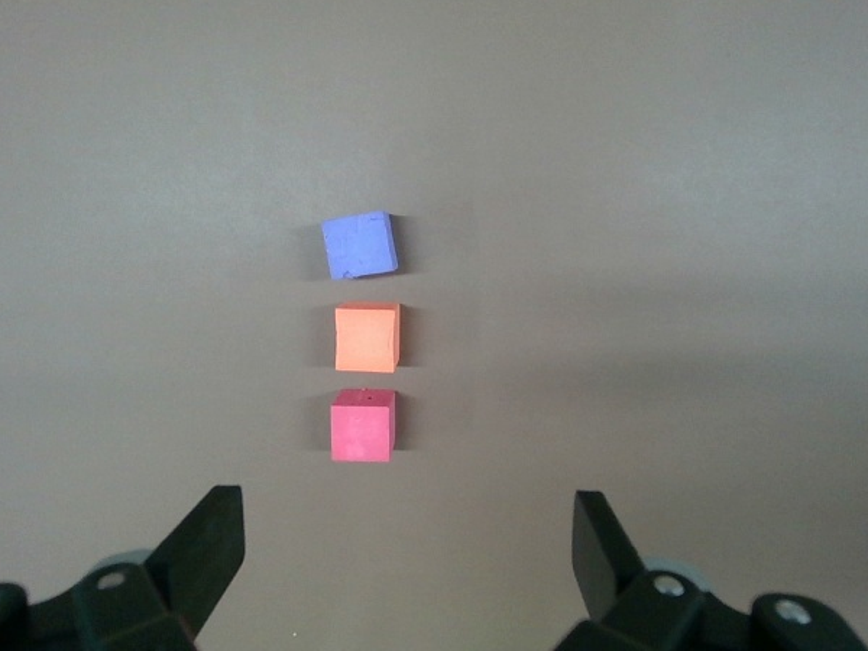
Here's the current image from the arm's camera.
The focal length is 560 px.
left or right for the pinkish-red cube near (360, 411)
Answer:
left
Q: lateral offset of the orange block from the end effector's fingertips. (in cm) Number only. Count right as positive.
Answer:
-6.6
Left or right of the claw is the purple-blue cube near (358, 239)?
Answer:
left
